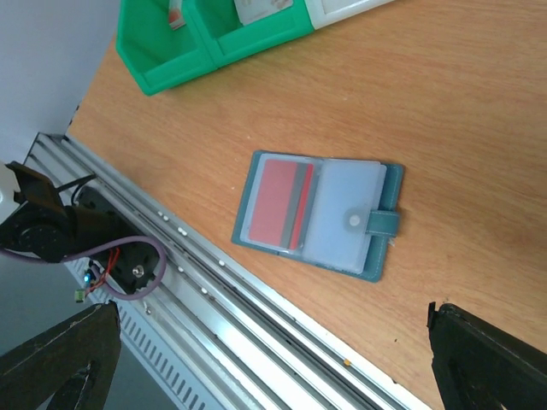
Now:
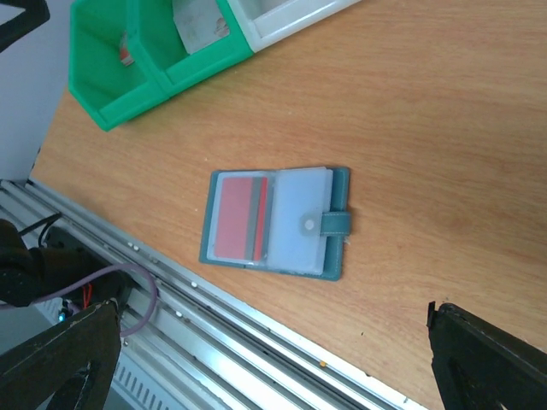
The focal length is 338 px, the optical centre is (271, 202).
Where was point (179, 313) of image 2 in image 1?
[204, 290]
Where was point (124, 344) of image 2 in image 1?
[146, 313]
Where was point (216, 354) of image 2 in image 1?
[238, 335]
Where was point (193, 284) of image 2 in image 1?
[221, 263]
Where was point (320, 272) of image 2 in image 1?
[359, 271]
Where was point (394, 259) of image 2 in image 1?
[441, 268]
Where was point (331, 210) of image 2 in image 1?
[379, 208]
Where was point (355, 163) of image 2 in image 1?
[411, 161]
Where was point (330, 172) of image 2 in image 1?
[383, 167]
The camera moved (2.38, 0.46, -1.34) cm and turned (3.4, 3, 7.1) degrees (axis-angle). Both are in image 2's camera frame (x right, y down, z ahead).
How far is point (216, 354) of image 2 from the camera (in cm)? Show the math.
Match in image 1: (238, 335)
Lens distortion: small
Corrected for the turn = (238, 335) rotated by (-3.4, -3, -7.1) degrees = (238, 364)
Shift in x = 238 - 216 = 22 px
Pixels from centre = 238 - 271 = -33 px
Depth = (focal length * move right - pixels from centre * move ahead) / shift = (338 * 2.38 - (-33) * (-1.34)) / 22 = (804.44 - 44.22) / 22 = 760.22 / 22 = 34.6 cm
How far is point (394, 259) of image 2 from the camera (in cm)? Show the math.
Match in image 1: (441, 268)
Lens distortion: small
Corrected for the turn = (441, 268) rotated by (-3.4, -3, -7.1) degrees = (429, 267)
Shift in x = 429 - 394 = 35 px
Pixels from centre = 429 - 271 = 158 px
Depth = (focal length * move right - pixels from centre * move ahead) / shift = (338 * 2.38 - 158 * (-1.34)) / 35 = (804.44 - (-211.72)) / 35 = 1016.16 / 35 = 29.0 cm
